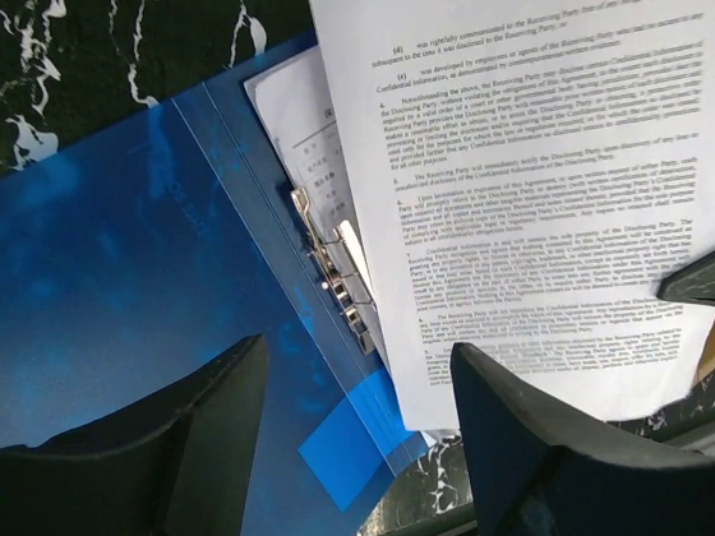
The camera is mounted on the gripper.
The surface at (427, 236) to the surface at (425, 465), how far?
21.3 cm
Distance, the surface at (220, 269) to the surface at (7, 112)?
12.7 cm
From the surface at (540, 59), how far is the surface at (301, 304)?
20.0 cm
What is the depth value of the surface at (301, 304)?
32.9 cm
